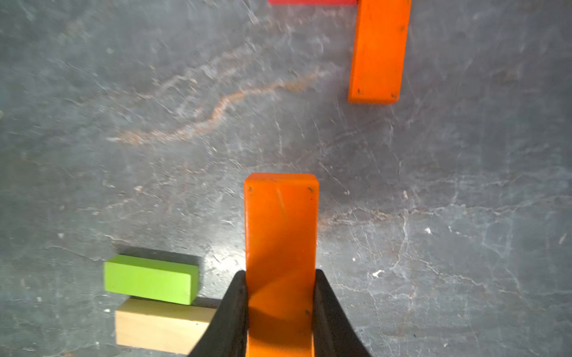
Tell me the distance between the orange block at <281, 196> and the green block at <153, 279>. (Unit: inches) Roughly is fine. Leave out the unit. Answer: 6
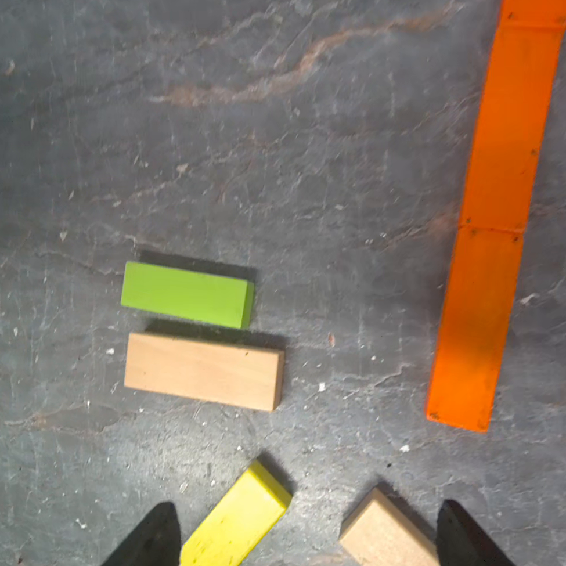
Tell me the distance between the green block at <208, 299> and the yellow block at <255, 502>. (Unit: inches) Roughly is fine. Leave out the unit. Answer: 4
